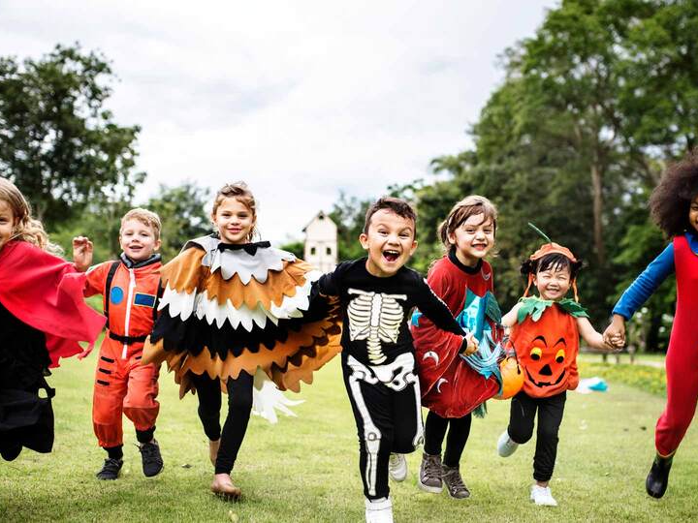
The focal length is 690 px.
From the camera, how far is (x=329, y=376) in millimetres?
17230

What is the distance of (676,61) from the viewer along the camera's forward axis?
2668 centimetres

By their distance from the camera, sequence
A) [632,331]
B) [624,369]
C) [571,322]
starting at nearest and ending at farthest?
[571,322], [624,369], [632,331]

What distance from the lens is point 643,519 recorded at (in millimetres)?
4717

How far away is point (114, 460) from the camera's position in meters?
5.64

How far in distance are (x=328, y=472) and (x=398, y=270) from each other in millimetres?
2426

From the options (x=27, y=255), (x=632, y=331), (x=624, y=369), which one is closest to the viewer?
(x=27, y=255)

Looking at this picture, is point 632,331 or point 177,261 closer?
point 177,261

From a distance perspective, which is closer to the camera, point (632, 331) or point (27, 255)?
point (27, 255)

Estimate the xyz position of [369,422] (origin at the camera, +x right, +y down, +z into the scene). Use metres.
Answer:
(0.13, 1.00, 4.26)

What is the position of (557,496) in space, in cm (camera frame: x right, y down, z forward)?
(166, 186, 537)

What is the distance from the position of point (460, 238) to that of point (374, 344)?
4.26ft

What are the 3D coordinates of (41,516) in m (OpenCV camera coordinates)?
(-1.91, 1.59, 4.37)

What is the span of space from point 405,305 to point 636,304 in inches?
70.1

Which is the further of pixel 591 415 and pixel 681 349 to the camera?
pixel 591 415

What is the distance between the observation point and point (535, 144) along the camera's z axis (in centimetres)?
3824

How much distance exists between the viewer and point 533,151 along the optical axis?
38827 millimetres

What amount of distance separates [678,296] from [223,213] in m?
3.38

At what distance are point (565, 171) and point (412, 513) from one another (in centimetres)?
3471

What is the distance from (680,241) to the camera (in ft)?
15.9

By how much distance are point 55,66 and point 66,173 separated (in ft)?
16.3

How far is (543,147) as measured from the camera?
126ft

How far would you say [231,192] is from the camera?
5.18m
